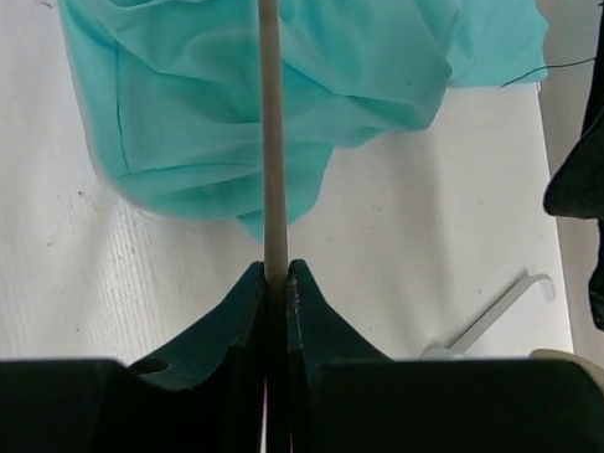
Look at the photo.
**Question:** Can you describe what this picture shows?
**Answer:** A gripper holds a long, thin rod above a pale surface with a crumpled piece of cloth on it, and other objects are partly visible at the right.

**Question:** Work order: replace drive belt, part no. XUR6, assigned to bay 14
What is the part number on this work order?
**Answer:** XUR6

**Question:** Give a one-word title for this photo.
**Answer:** Workspace

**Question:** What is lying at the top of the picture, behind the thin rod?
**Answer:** teal fabric

**Question:** Give the depth of the point at pixel (357, 19) relative to the camera.
**Answer:** approx. 0.350m

**Question:** Is the spot at pixel (272, 186) or is the spot at pixel (241, 179) the farther one from the camera?
**Answer:** the spot at pixel (241, 179)

**Question:** What's the depth to the spot at pixel (569, 324)?
**Answer:** approx. 0.594m

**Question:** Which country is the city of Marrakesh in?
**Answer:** Marrakesh is in Morocco.

**Question:** Based on this photo, what's the distance between the point at pixel (357, 19) and the spot at pixel (241, 179)?
**Answer:** approx. 0.147m

